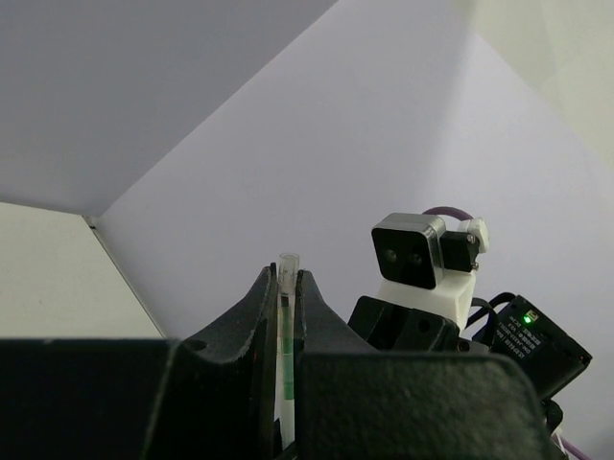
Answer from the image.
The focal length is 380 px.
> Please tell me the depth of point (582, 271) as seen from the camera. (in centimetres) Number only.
67.0
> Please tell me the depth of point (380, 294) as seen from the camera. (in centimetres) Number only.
25.0
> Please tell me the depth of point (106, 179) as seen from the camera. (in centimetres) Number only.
77.2
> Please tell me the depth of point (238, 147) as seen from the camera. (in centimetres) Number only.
81.3
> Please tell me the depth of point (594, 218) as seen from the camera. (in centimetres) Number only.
67.5
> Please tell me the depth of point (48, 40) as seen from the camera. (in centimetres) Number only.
48.0
